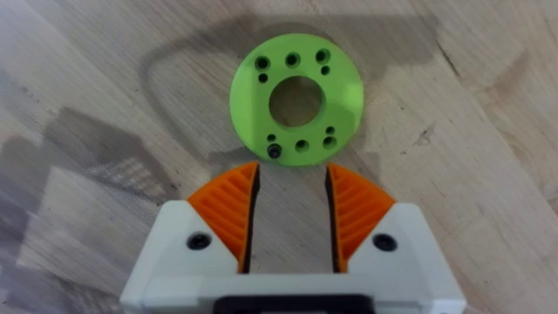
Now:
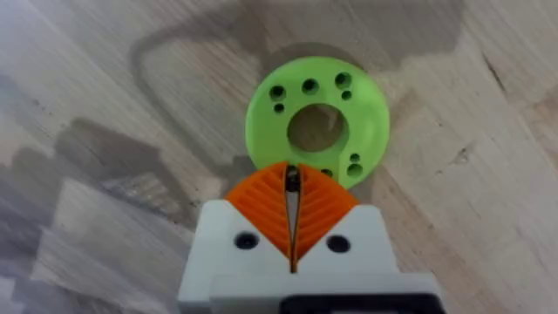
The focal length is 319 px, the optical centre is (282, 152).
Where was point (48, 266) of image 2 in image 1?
[35, 249]
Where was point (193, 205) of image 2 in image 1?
[175, 187]
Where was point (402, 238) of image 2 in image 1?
hidden
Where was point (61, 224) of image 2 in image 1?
[48, 208]
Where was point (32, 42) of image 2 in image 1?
[21, 33]
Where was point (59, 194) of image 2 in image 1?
[47, 178]
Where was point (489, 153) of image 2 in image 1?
[448, 134]
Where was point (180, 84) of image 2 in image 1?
[161, 71]
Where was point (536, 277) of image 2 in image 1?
[500, 253]
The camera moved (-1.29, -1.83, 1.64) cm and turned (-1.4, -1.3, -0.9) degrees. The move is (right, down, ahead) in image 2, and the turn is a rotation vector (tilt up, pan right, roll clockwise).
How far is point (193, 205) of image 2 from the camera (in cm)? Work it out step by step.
In image 1: (175, 187)
Lens distortion: small
Without the rotation = (175, 187) rotated by (1.4, 1.3, 0.9) degrees = (183, 177)
Disparity in y = 177 - 205 = -28 px
Pixels from centre = 177 - 152 = 25 px
Depth = (focal length * move down - pixels from centre * move ahead) / disparity = (319 * (-1.83) - 25 * 1.64) / (-28) = (-583.77 - 41) / (-28) = -624.77 / (-28) = 22.3 cm
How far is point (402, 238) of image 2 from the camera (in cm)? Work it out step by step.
In image 1: hidden, so can't triangulate
Depth by eye: about 24.7 cm
